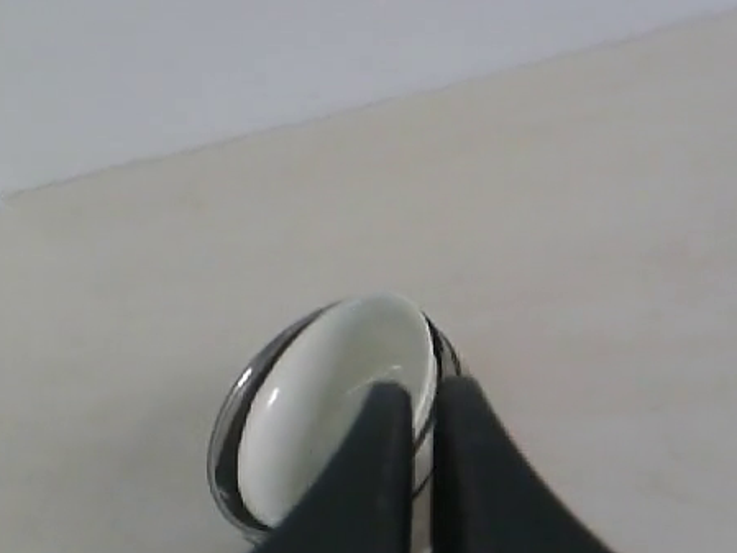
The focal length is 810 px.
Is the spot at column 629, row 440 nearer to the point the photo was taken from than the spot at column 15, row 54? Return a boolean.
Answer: true
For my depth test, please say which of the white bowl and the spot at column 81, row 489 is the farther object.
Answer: spot at column 81, row 489
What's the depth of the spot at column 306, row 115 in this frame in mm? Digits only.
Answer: 824
